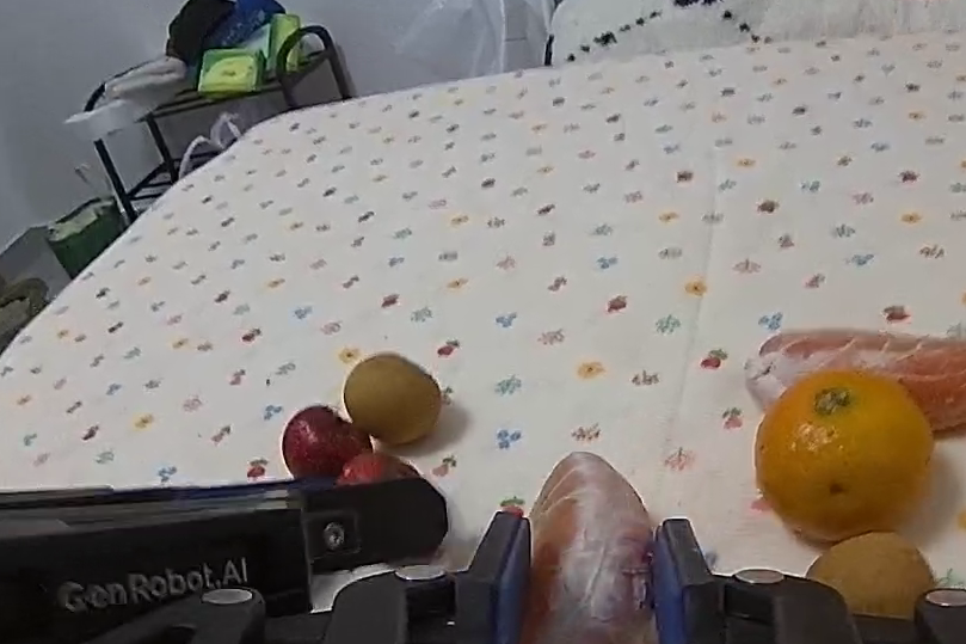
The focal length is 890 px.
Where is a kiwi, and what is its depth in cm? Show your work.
Pixel: (395, 398)
Endpoints: (350, 371), (434, 426)
Span in pixels = sqrt((434 - 350)^2 + (426 - 371)^2) = 100 px
Physical span: about 2.9 cm
Depth = focal length * physical span / span in pixels = 890 * 2.9 / 100 = 25.8 cm
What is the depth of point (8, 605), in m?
0.094
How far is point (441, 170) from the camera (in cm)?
40.8
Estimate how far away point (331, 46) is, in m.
1.827
